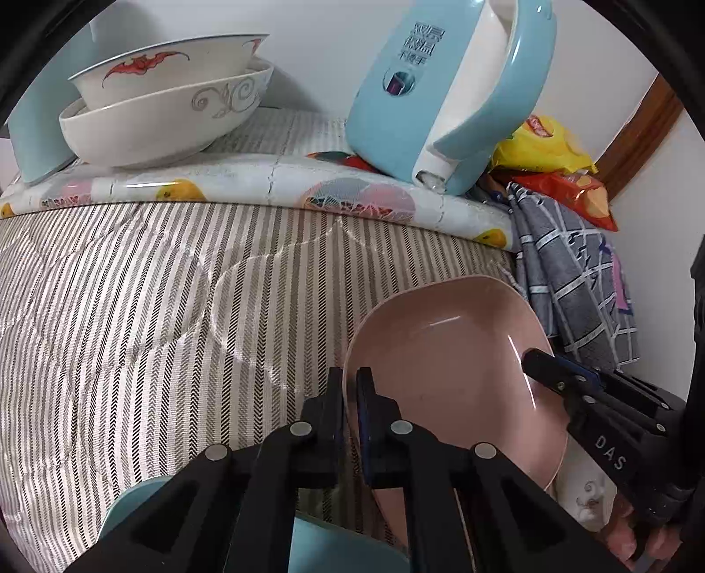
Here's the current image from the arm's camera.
(1) How far into the scene is the spot at pixel (447, 242), counting from the camera?
Solution: about 21 cm
(2) How far into the scene is the spot at pixel (501, 287), counting from the camera?
Solution: about 15 cm
(3) How far into the scene is the spot at pixel (406, 283), counting from the camera?
Solution: about 18 cm
(4) How far into the scene is the spot at pixel (149, 478), counting from the camera?
Solution: about 8 cm
(5) How far into the scene is the spot at pixel (231, 105), counting from the camera?
Solution: about 13 cm
(6) How far into the scene is the spot at pixel (484, 119), counting from the camera?
Solution: about 11 cm
